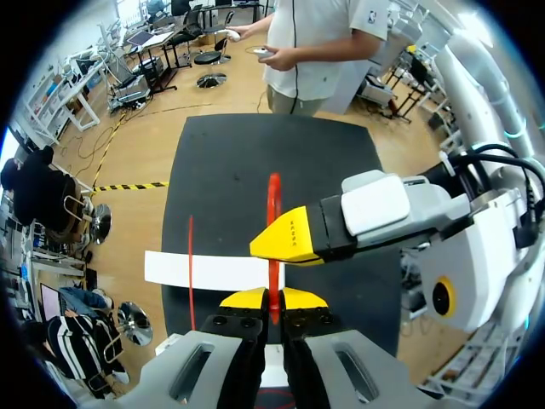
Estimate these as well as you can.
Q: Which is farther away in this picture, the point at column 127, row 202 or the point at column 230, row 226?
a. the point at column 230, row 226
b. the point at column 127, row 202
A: b
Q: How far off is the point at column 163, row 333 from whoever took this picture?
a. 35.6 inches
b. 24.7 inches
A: a
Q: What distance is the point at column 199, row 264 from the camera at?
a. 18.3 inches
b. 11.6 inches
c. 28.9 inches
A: b
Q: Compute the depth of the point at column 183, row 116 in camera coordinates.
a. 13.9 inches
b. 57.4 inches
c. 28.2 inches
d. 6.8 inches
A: b
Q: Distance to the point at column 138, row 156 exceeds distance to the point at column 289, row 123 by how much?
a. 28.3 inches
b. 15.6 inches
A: a
